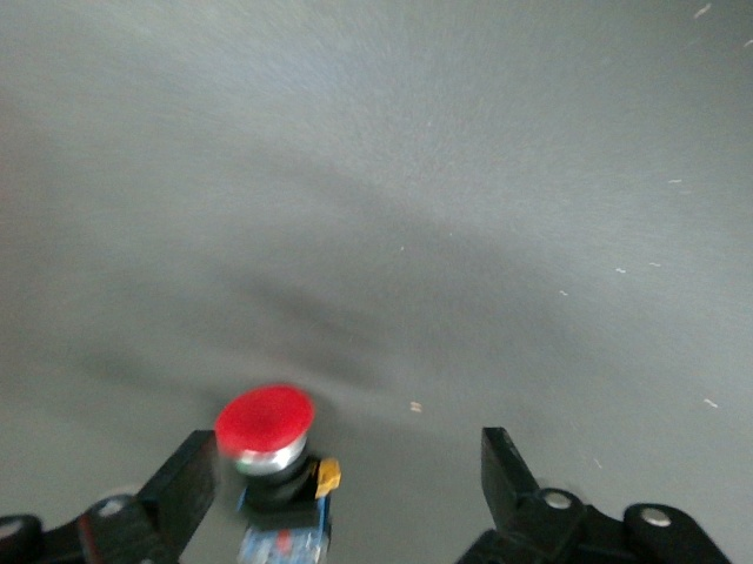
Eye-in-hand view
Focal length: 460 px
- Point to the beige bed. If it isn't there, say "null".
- null
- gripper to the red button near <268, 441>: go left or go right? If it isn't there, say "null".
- Left
